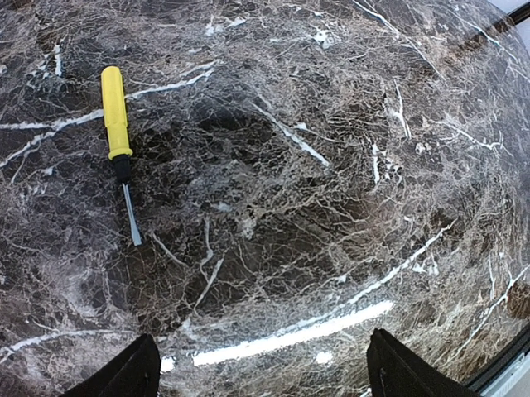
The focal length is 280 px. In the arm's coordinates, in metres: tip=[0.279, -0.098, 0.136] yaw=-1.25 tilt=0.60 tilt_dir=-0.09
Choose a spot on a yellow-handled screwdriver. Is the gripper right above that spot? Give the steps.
Yellow-handled screwdriver: pixel (114, 112)
Spot straight below the gripper: (221, 289)
Gap right in the picture ≈ -0.087 m
Gap up in the picture ≈ 0.134 m
Picture right, in the arm's axes = (cos(yaw), sin(yaw)) = (cos(-1.25), sin(-1.25)) = (0.315, -0.949)
Picture up, in the arm's axes = (-sin(yaw), cos(yaw)) = (0.949, 0.315)
Move = gap right * picture right + gap up * picture up = -0.087 * (0.315, -0.949) + 0.134 * (0.949, 0.315) = (0.100, 0.125) m
Target = tip + move = (0.279, -0.098) + (0.100, 0.125) = (0.379, 0.027) m
Distance to move = sqrt(0.100^2 + 0.125^2) = 0.160 m
Lined up (within 0.02 m)? 0.160 >= 0.02, so no
